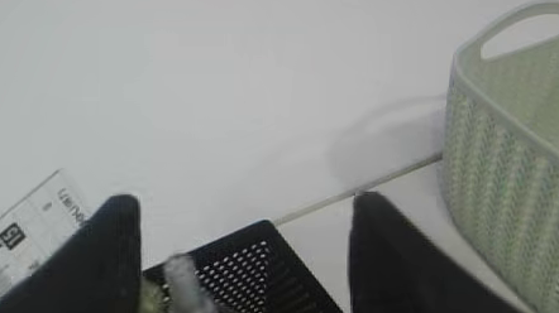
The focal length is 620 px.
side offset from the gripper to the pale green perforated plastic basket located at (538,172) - 116 millimetres right
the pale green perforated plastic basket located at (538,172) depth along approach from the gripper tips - 116 millimetres
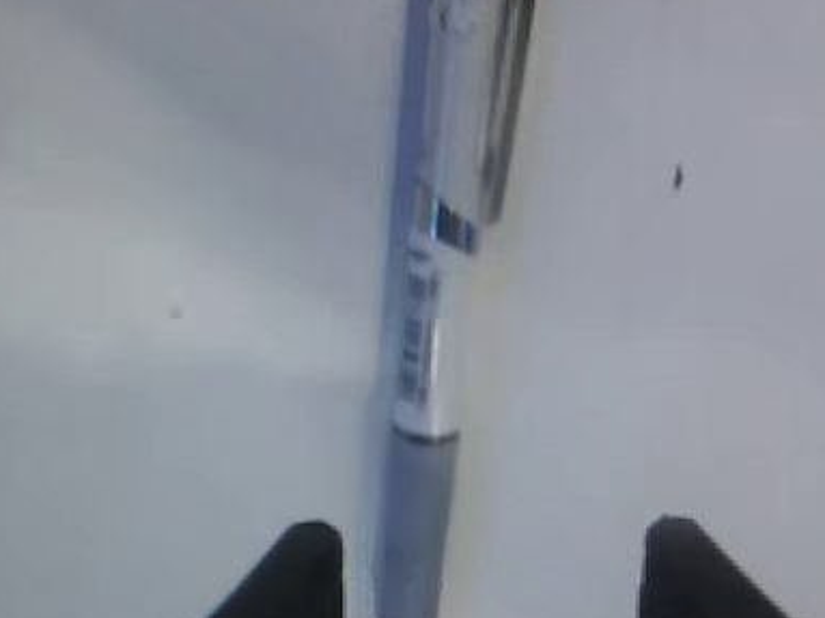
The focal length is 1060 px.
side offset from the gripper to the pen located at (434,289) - 9 millimetres left
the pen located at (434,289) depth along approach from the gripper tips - 58 millimetres
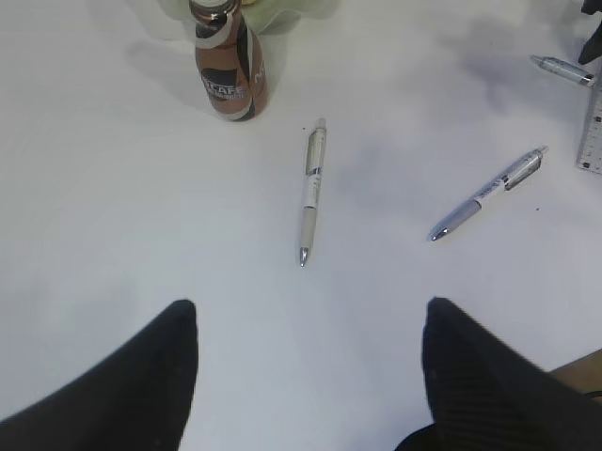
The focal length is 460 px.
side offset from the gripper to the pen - 6 millimetres right
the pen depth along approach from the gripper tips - 308 millimetres
